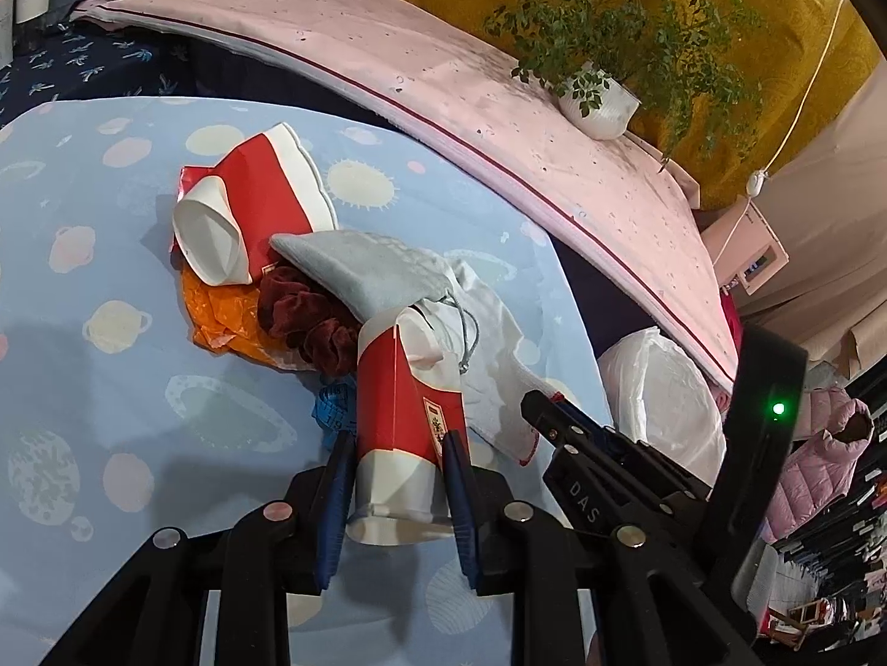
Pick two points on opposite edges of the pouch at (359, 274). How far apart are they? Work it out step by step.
Real span ≈ 9.3 cm
Edges: (272, 242), (436, 302)
Span in pixels = sqrt((436 - 272)^2 + (302 - 242)^2) = 175 px
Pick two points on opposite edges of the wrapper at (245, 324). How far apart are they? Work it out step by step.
Real span ≈ 3.7 cm
Edges: (237, 354), (256, 286)
Span in pixels = sqrt((256 - 237)^2 + (354 - 286)^2) = 71 px
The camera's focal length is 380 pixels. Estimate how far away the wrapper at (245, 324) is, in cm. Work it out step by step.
Depth = focal length * real span / span in pixels = 380 * 3.7 / 71 = 19.8 cm
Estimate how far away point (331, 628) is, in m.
0.146
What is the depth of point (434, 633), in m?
0.160
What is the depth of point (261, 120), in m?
0.303
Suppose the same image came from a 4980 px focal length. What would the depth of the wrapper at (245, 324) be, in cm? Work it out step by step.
Depth = focal length * real span / span in pixels = 4980 * 3.7 / 71 = 259.5 cm
